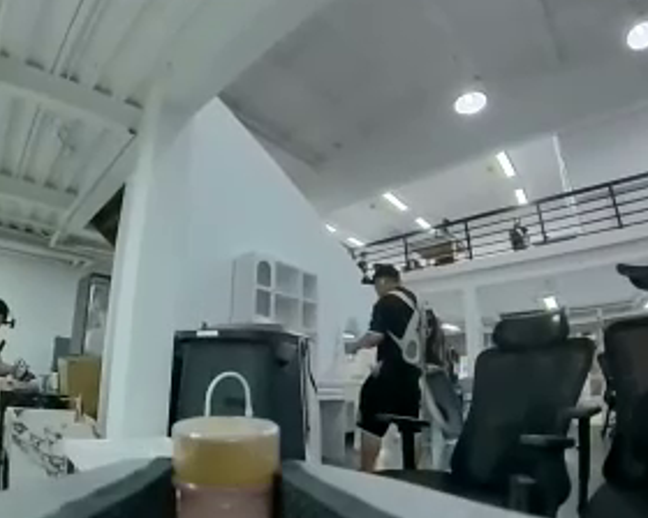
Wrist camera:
distance between the surface at x=336, y=160 and the surface at x=255, y=19	22 ft
distance between the surface at x=501, y=142 and the surface at x=385, y=84	8 ft
the surface at x=336, y=160 z-depth	26 ft
dist the surface at x=496, y=195 to the surface at x=494, y=452	25 ft
closer to viewer the surface at x=494, y=452 vs the surface at x=468, y=35	The surface at x=494, y=452
estimated depth of the surface at x=496, y=195	26 ft
sensor-to-surface at x=255, y=19 distance	5 ft
